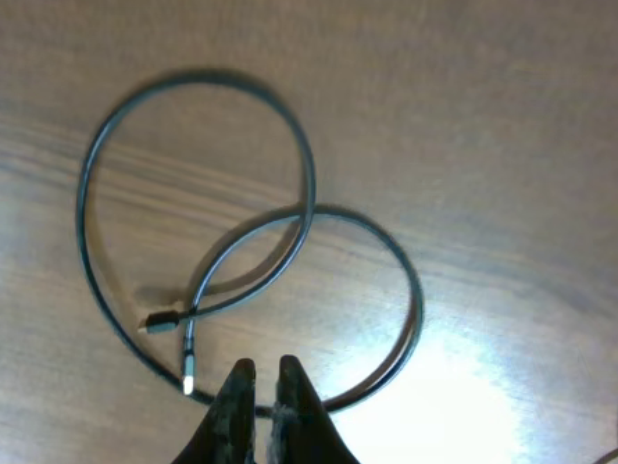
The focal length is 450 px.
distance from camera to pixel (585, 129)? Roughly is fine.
Roughly 29 centimetres.
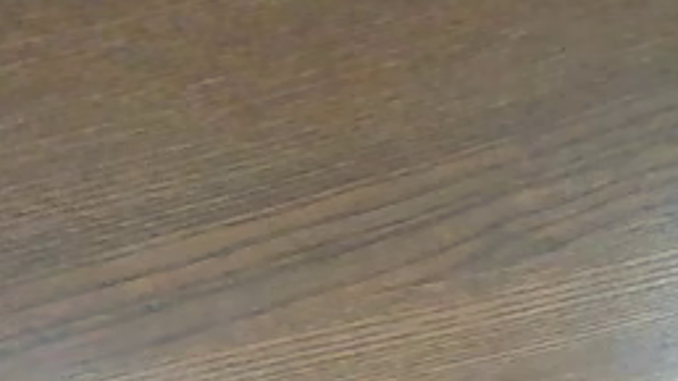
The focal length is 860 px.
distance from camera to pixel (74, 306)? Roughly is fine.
Roughly 27 centimetres.
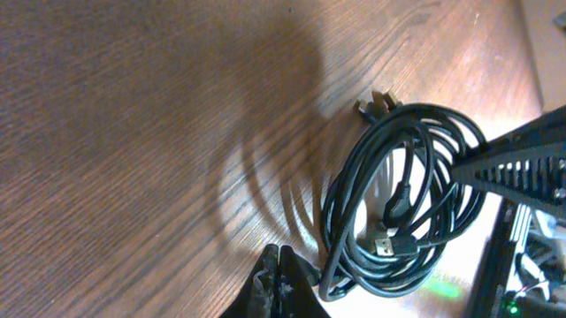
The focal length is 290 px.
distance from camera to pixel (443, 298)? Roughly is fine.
Roughly 31 centimetres.
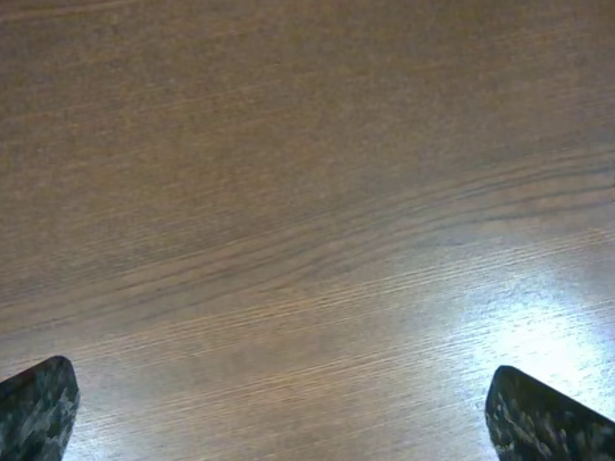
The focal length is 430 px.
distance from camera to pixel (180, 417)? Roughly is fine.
Roughly 26 centimetres.
